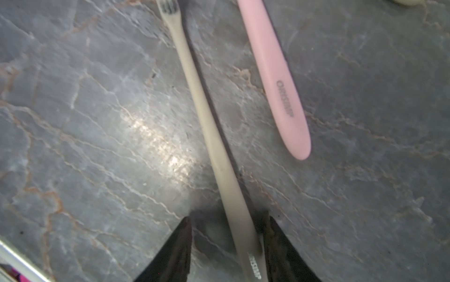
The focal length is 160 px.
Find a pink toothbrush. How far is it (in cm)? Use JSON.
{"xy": [285, 104], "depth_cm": 8.1}
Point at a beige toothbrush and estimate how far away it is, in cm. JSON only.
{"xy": [250, 253], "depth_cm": 9.2}
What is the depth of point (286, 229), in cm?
9.8
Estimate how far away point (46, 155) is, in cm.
9.4
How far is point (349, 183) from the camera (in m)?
0.094
